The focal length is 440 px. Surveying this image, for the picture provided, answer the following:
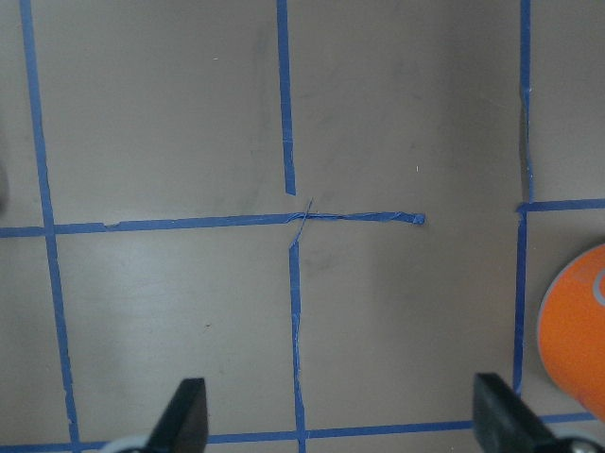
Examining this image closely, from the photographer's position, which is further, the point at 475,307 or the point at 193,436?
the point at 475,307

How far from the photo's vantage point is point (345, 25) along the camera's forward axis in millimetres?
424

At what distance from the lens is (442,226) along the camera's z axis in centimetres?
45.0

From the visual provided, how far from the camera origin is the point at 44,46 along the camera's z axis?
1.377 feet

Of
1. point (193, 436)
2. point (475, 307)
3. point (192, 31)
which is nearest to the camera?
point (193, 436)

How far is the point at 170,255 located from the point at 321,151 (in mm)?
186

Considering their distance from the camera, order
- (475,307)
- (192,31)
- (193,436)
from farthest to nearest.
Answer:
(475,307) > (192,31) > (193,436)

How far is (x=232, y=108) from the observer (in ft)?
1.41

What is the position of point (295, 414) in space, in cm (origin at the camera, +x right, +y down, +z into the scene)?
(-0.9, 20.0, 47.0)

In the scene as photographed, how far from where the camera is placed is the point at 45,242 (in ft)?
1.45

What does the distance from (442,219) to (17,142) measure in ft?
1.41

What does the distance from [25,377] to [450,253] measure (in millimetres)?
462

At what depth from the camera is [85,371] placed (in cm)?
45.9

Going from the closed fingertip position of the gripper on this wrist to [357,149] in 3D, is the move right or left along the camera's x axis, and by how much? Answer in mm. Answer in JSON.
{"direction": "right", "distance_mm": 42}

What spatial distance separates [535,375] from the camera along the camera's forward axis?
0.47m

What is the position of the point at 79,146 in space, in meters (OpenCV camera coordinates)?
(-0.221, -0.080, 0.432)

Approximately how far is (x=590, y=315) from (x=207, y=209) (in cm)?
36.8

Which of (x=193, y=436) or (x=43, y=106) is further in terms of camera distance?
(x=43, y=106)

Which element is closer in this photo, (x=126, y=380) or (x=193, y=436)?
(x=193, y=436)

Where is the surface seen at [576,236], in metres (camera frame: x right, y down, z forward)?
(0.283, 0.009, 0.454)

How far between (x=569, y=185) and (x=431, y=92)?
17.2 cm

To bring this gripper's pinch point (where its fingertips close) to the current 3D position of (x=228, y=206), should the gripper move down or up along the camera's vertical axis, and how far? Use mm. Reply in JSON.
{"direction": "up", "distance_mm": 80}

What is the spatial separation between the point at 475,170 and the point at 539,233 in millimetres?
96

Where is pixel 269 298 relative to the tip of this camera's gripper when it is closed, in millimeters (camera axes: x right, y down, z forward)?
(-47, 15, 294)

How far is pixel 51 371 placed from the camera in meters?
0.46

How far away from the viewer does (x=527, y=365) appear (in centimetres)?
47.0

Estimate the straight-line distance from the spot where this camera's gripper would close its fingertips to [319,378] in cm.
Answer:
32.2
